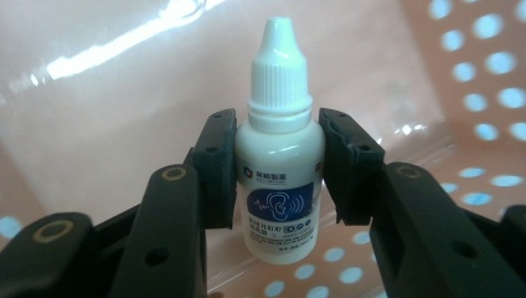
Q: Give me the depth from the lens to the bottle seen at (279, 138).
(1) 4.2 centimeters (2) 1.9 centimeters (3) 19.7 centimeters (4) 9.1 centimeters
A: 4
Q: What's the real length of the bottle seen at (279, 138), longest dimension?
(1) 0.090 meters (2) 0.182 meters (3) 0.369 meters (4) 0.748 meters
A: 1
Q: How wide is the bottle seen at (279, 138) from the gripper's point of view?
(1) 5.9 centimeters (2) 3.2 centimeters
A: 2
